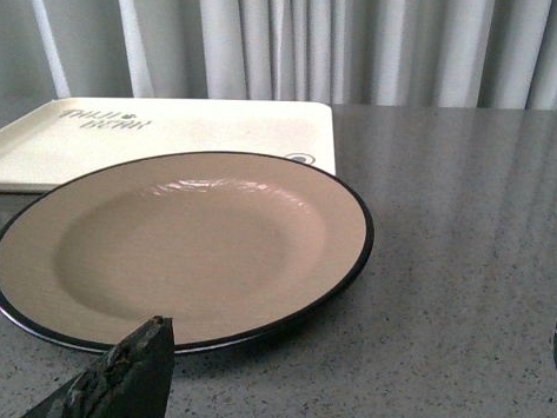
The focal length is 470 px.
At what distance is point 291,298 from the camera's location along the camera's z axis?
0.798 ft

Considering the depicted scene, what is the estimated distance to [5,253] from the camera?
0.888ft

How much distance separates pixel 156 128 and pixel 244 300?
38.0 centimetres

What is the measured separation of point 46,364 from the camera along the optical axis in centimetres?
26.4

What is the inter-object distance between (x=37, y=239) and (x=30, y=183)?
0.185 meters

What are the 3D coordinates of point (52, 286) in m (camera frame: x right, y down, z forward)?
(-0.121, 0.042, 0.259)

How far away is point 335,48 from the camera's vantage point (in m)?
0.670

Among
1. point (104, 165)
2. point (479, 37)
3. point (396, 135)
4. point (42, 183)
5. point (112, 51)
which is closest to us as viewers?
point (42, 183)

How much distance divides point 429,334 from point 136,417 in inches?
8.84

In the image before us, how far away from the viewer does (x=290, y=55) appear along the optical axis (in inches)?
26.72

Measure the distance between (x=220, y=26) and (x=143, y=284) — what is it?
1.535ft

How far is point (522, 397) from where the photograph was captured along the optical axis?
0.229m

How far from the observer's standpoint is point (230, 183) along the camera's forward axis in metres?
0.375

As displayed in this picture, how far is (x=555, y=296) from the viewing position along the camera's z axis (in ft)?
0.988

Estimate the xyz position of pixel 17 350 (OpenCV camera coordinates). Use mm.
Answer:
(-148, 81, 275)

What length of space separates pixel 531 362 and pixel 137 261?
251 millimetres

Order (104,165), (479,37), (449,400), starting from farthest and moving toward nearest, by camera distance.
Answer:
(479,37)
(104,165)
(449,400)

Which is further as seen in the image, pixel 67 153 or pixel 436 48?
pixel 436 48

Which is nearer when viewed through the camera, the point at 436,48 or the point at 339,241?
the point at 339,241

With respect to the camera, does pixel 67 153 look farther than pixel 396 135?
No

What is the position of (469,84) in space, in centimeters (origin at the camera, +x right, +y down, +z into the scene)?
(28.4, -18.6, 68.2)

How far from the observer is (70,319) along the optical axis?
230 millimetres

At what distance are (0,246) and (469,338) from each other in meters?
0.275
